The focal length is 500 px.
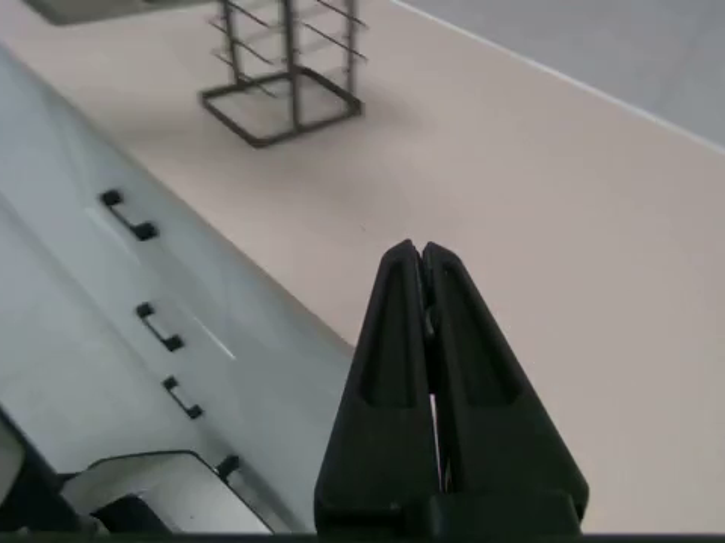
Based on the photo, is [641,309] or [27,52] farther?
[27,52]

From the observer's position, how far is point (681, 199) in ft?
1.634

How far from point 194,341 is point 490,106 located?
1.670 feet

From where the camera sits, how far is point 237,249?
0.399 m

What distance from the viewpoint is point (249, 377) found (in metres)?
0.588

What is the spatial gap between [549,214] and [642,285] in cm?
10.4

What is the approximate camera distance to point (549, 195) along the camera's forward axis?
1.572 ft

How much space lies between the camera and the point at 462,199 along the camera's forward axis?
0.461 m

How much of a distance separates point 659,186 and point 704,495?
33.6 cm

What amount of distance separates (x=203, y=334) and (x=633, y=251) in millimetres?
512

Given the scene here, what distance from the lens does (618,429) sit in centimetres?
31.6

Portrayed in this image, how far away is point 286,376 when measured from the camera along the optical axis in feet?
1.581

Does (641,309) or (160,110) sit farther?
(160,110)

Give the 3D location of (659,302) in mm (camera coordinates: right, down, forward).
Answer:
(248, 26, 395)

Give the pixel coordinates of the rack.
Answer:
(284, 68)

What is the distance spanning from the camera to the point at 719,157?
1.852 feet

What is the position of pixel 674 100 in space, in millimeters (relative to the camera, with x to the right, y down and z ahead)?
(432, -237, 651)

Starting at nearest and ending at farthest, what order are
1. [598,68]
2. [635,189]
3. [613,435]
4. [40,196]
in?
[613,435], [635,189], [598,68], [40,196]
